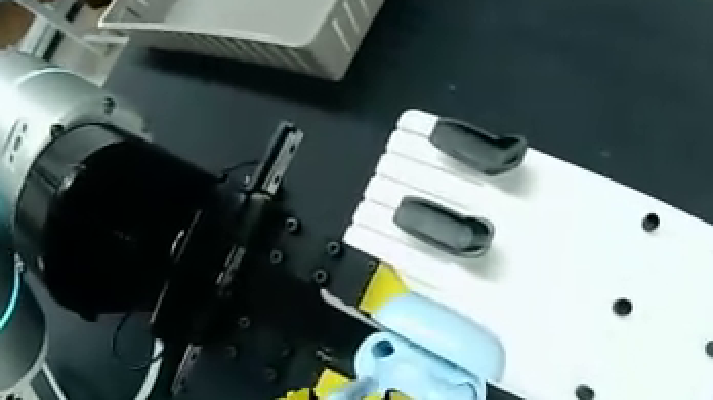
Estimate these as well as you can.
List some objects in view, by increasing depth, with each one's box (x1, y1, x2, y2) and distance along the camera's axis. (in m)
- black oval handle: [430, 117, 529, 176]; 0.269 m
- black oval handle: [393, 195, 494, 258]; 0.271 m

